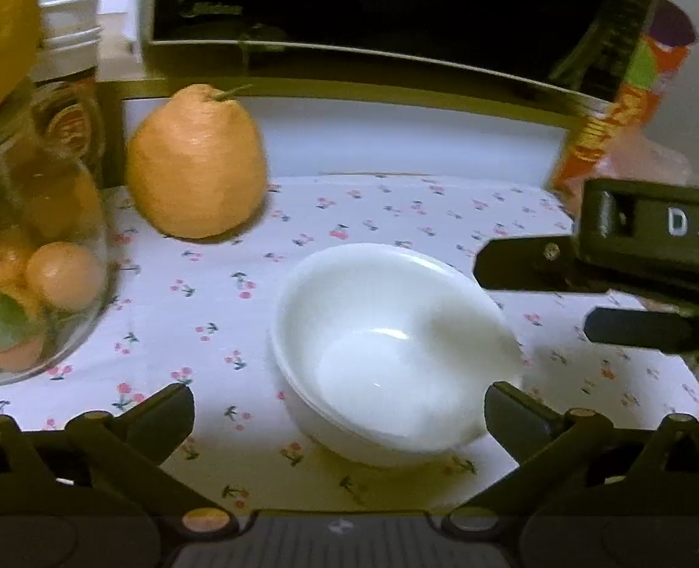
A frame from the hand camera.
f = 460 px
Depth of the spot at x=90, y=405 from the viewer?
About 18.0 cm

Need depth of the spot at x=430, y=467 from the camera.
About 20.3 cm

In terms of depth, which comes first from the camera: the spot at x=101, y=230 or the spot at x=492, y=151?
The spot at x=101, y=230

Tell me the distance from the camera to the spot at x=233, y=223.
About 27.5 cm

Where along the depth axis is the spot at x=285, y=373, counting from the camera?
About 17.2 cm

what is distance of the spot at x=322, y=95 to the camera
About 34.2 cm

